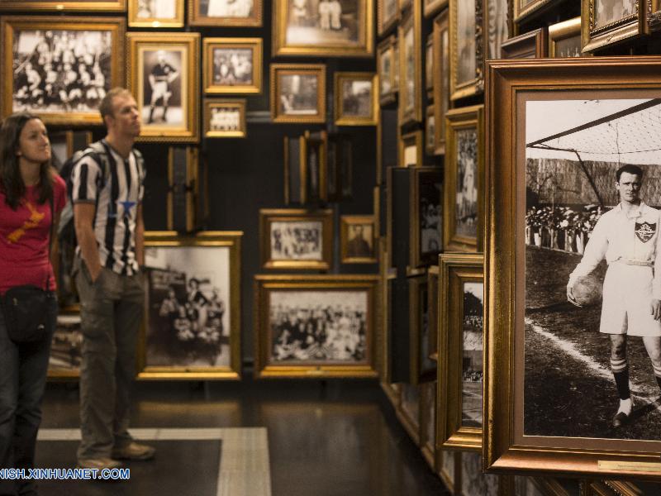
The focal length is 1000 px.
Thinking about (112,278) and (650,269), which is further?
(112,278)

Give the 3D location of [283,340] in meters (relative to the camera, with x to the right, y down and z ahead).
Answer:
(-0.35, 0.70, 7.59)

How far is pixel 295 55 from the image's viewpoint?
7.57 m

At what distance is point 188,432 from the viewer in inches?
243

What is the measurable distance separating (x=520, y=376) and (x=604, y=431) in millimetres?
185

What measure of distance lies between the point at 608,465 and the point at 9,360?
3.12 metres

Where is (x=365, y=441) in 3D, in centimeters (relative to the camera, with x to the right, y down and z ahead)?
(21, 116, 600)

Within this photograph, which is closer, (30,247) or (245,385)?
(30,247)

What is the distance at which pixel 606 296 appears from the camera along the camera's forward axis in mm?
1896

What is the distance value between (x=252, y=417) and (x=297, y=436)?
596 millimetres

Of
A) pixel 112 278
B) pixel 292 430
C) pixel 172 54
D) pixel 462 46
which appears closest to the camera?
pixel 462 46

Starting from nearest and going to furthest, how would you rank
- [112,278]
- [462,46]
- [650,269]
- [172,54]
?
[650,269]
[462,46]
[112,278]
[172,54]

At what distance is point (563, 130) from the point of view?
191 centimetres

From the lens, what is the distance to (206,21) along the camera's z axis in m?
7.49

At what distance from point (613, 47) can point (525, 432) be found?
38.9 inches

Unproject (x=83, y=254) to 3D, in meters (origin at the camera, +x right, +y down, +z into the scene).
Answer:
(-1.25, 0.03, 5.05)

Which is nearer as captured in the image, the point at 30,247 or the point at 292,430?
the point at 30,247

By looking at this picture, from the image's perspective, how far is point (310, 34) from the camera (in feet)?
24.7

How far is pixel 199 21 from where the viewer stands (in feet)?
24.5

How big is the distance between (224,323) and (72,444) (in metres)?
1.91

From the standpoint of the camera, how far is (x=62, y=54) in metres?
7.41

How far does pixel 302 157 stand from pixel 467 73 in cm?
320

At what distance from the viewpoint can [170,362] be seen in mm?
7466
